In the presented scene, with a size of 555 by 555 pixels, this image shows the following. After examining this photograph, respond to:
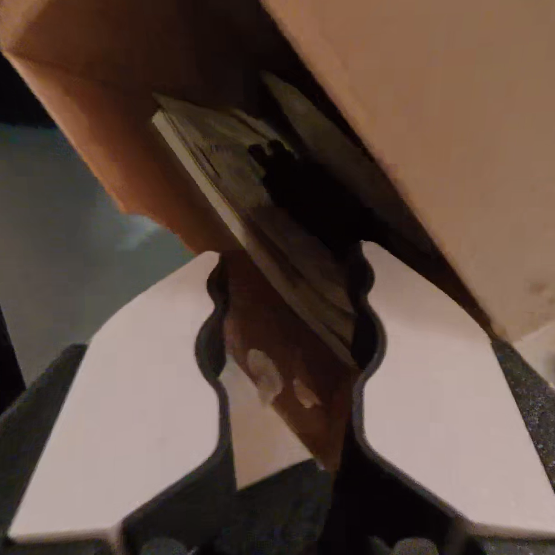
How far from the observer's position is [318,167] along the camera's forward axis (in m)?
0.223

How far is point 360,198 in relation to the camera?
0.212 m

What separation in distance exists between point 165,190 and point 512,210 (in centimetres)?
10.3

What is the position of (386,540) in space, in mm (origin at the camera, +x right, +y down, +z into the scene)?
(17, 40, 73)

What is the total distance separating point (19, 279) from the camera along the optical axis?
0.285 metres

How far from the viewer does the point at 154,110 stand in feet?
0.618

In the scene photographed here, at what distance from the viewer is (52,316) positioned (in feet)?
0.935

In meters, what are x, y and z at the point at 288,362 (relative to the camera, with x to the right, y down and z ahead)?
(0.003, 0.027, 0.150)

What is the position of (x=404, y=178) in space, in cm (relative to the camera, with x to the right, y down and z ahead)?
(2.9, -2.3, 11.2)

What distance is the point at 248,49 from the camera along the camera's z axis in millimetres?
213

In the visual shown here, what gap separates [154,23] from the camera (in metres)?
0.162

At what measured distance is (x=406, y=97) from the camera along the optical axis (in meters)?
0.109

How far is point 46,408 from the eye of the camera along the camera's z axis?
8.0 cm
